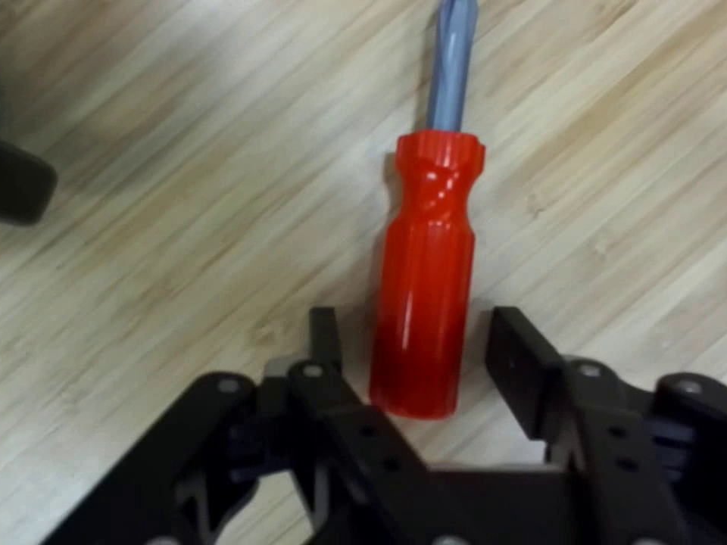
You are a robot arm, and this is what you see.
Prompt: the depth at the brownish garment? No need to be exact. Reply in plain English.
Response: I'd need a view that shows the brownish garment, and this one doesn't.

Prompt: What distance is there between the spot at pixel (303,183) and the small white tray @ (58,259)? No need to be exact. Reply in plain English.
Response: I don't see the small white tray anywhere in the frame.

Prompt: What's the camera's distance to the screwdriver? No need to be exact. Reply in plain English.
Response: That's 15 centimeters.

